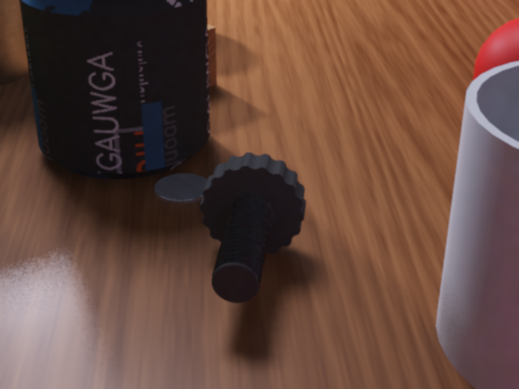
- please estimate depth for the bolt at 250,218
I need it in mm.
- about 297 millimetres
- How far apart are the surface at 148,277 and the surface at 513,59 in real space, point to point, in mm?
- about 193 millimetres
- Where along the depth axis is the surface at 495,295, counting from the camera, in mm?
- about 243 millimetres
